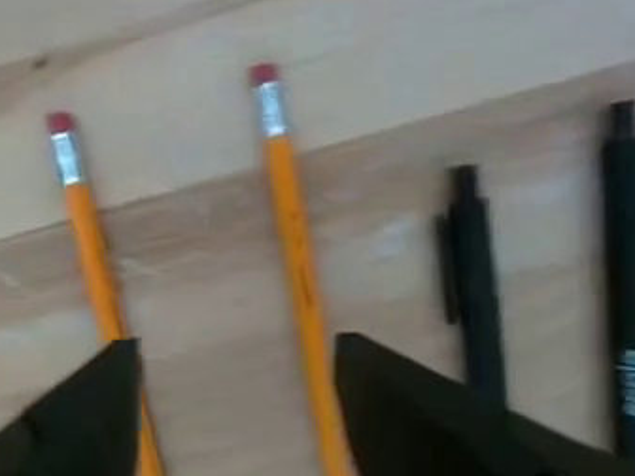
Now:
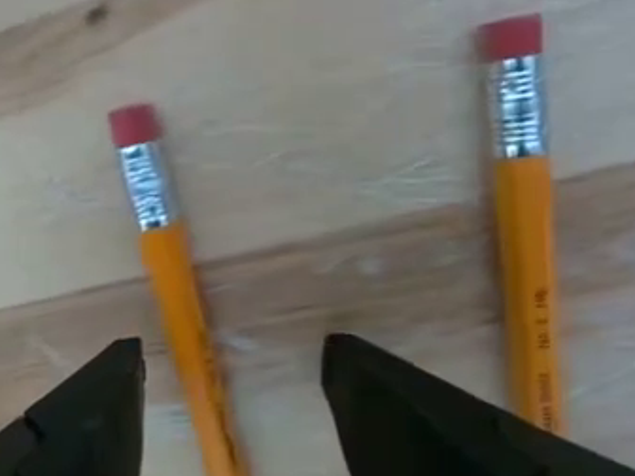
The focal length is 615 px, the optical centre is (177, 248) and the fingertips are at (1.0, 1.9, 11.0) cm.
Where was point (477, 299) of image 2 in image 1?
[264, 227]
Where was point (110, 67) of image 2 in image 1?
[47, 91]
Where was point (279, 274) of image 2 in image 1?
[149, 216]
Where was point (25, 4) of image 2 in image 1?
out of view
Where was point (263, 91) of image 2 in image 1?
[136, 105]
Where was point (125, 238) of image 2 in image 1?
[53, 196]
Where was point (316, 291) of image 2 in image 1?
[172, 226]
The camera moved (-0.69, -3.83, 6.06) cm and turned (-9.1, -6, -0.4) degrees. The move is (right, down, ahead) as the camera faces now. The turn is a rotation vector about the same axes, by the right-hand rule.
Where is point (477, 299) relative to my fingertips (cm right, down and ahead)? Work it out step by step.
Match in image 1: (264, 227)
Lens distortion: small
Corrected for the turn = (264, 227) rotated by (9.1, 6, 0.4) degrees = (334, 127)
Disparity in y = 127 - 299 = -172 px
Pixels from centre = 127 - 248 = -121 px
Depth = (focal length * move down - pixels from centre * move ahead) / disparity = (615 * (-3.83) - (-121) * 6.06) / (-172) = (-2355.45 - (-733.26)) / (-172) = -1622.19 / (-172) = 9.4 cm
Right of the camera = (x - centre x) * depth / focal length = (477 - 177) * 9.4 / 615 = 4.6 cm
Down from the camera = (y - centre y) * depth / focal length = (299 - 248) * 9.4 / 615 = 0.8 cm
From the fingertips = (right, down, depth) - fingertips = (4.6, 0.8, 9.4) - (1.0, 1.9, 11.0) = (3.6, -1.1, -1.6) cm
Would the fingertips close on that exact spot? maybe
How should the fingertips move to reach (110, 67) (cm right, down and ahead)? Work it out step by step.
Match in image 1: (47, 91)
Lens distortion: small
Corrected for the turn = (47, 91) rotated by (9.1, 6, 0.4) degrees = (109, -15)
Disparity in y = -15 - 67 = -82 px
Pixels from centre = -15 - 248 = -263 px
Depth = (focal length * move down - pixels from centre * move ahead) / disparity = (615 * (-3.83) - (-263) * 6.06) / (-82) = (-2355.45 - (-1593.78)) / (-82) = -761.67 / (-82) = 9.3 cm
Right of the camera = (x - centre x) * depth / focal length = (110 - 177) * 9.3 / 615 = -1.0 cm
Down from the camera = (y - centre y) * depth / focal length = (67 - 248) * 9.3 / 615 = -2.7 cm
From the fingertips = (right, down, depth) - fingertips = (-1.0, -2.7, 9.3) - (1.0, 1.9, 11.0) = (-2.0, -4.6, -1.7) cm
Would the fingertips close on that exact spot? no
